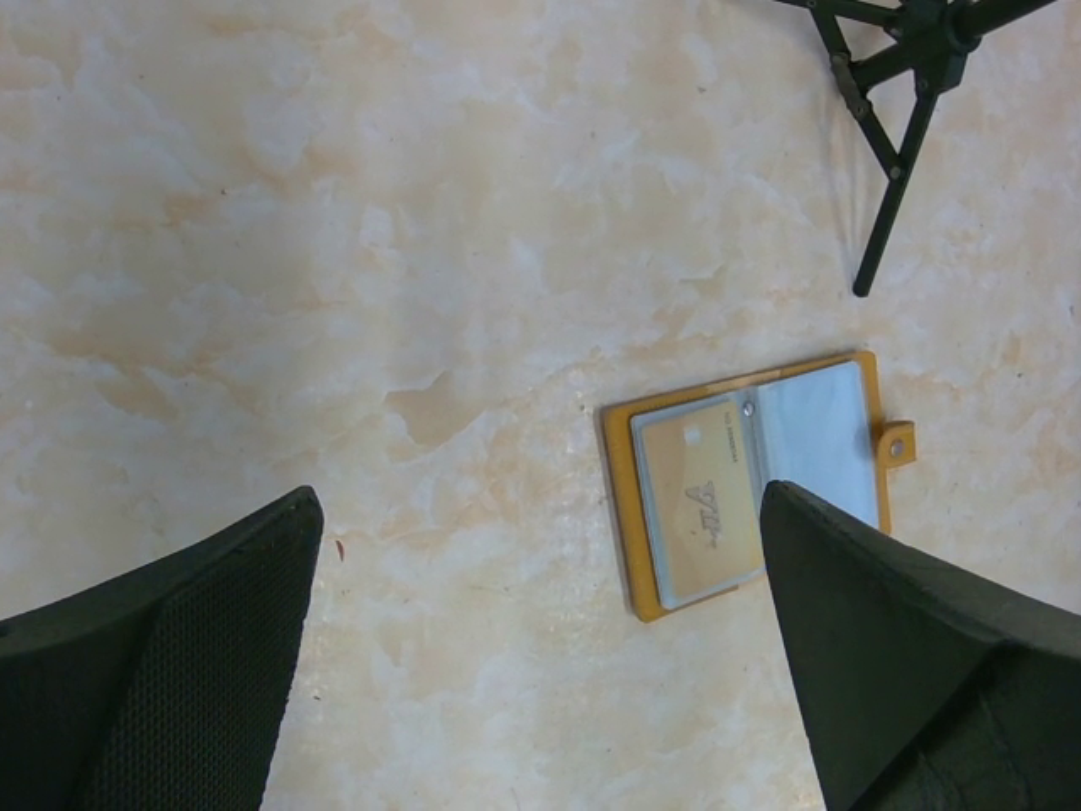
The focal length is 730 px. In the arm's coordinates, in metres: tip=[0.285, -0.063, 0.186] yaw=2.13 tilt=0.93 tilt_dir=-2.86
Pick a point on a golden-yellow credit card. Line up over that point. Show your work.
Golden-yellow credit card: at (689, 446)
Spot straight below the gripper: (406, 454)
Error right in the picture: about 0.132 m
Error up in the picture: about 0.001 m
Picture right, in the arm's axes = (cos(yaw), sin(yaw)) = (cos(2.13), sin(2.13)) = (-0.531, 0.848)
Picture up, in the arm's axes = (-sin(yaw), cos(yaw)) = (-0.848, -0.531)
Move = error right * picture right + error up * picture up = 0.132 * (-0.531, 0.848) + 0.001 * (-0.848, -0.531) = (-0.071, 0.111) m
New position = tip + move = (0.285, -0.063) + (-0.071, 0.111) = (0.214, 0.048) m
Distance to move = sqrt((-0.071)^2 + 0.111^2) = 0.132 m
Already lined up (within 0.02 m)? 0.132 >= 0.02, so no
